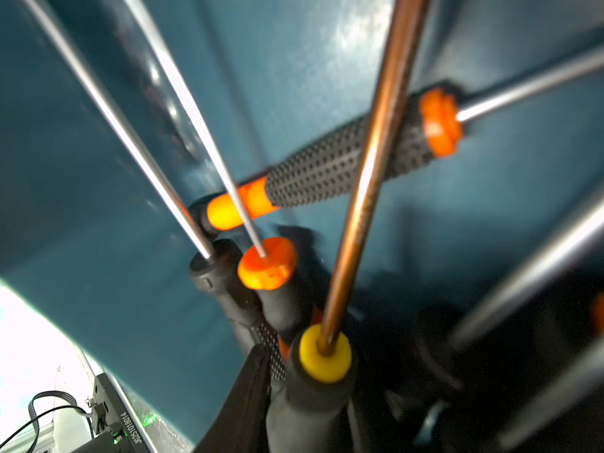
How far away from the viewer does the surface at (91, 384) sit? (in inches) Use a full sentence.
The surface at (91, 384) has a depth from the camera of 14.8 in.
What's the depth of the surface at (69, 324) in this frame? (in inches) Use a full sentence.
The surface at (69, 324) has a depth from the camera of 3.1 in.
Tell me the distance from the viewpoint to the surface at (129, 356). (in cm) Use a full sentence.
The surface at (129, 356) appears at a camera distance of 9.4 cm.
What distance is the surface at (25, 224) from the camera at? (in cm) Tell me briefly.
The surface at (25, 224) sits 6.6 cm from the camera.
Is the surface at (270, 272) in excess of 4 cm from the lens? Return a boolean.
True
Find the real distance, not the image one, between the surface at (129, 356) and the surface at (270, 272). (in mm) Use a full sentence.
A string stretched from the surface at (129, 356) to the surface at (270, 272) would measure 64 mm.
